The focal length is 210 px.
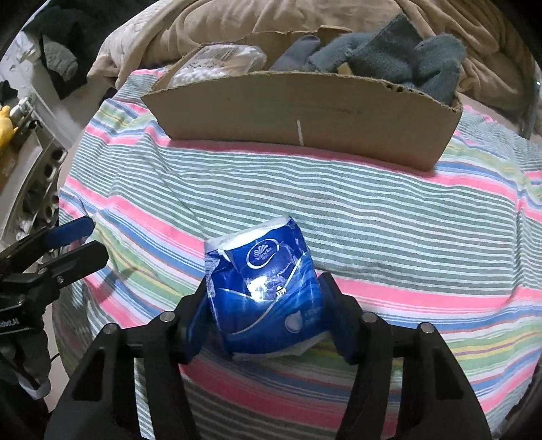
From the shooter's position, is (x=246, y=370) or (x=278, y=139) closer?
(x=246, y=370)

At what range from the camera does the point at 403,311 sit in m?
0.095

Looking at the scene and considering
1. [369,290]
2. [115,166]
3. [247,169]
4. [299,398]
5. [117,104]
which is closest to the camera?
[299,398]

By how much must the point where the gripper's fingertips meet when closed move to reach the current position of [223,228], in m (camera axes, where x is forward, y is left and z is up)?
(0.012, 0.032, 0.032)

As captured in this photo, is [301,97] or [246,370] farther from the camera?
[301,97]

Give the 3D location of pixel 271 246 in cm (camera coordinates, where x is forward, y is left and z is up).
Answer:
(10.8, -0.2, -1.3)

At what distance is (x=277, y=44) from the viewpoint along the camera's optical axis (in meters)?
0.171

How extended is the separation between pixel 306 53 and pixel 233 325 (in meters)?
0.223

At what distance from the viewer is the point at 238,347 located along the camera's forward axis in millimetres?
85

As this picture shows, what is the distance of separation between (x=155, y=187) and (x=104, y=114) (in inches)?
10.62

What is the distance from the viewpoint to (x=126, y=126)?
0.269m

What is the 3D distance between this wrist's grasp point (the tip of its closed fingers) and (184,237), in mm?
71

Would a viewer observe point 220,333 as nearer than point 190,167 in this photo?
Yes

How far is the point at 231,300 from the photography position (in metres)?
0.092

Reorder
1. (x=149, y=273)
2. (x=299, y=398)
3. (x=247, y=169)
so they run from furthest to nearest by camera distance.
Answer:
(x=247, y=169) > (x=149, y=273) > (x=299, y=398)

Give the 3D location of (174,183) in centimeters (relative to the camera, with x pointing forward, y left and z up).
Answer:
(16.3, 7.9, 3.2)

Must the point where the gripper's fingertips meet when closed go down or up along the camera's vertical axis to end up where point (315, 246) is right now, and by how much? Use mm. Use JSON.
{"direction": "up", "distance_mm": 22}

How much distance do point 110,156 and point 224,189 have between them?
0.776 ft

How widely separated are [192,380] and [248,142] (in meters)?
0.175

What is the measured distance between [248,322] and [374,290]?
0.074 metres

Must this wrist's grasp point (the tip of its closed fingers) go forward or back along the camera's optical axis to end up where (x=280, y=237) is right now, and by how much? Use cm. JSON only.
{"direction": "back", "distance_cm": 1.8}

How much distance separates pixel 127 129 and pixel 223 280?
313 millimetres

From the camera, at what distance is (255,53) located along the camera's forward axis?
0.471 ft

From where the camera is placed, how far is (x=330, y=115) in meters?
0.120

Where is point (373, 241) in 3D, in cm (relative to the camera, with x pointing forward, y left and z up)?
(11.4, -6.3, -1.2)

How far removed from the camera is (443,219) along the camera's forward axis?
0.105 meters

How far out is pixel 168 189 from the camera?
16.2 cm
